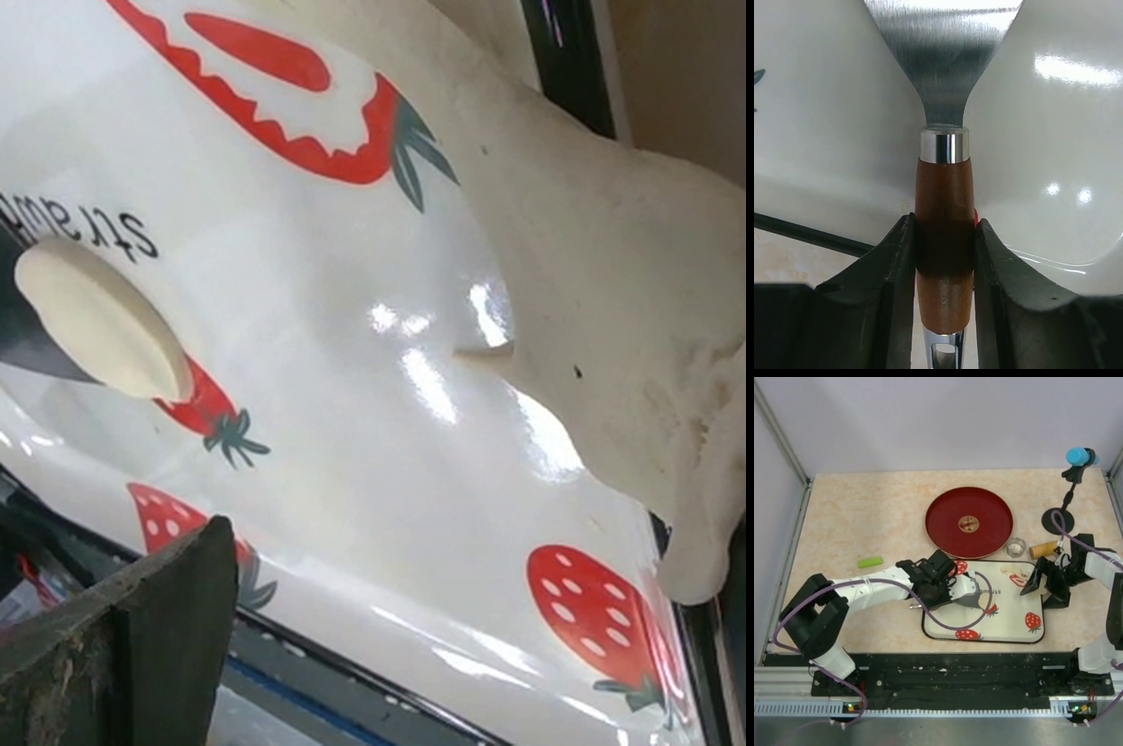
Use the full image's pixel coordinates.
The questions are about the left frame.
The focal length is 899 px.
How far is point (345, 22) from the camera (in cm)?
10.1
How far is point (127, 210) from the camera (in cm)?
18.3
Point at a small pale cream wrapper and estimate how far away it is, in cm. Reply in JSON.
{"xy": [102, 320], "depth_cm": 22.0}
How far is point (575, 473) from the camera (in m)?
0.158
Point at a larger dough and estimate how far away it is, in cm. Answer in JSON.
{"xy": [637, 289], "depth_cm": 9.0}
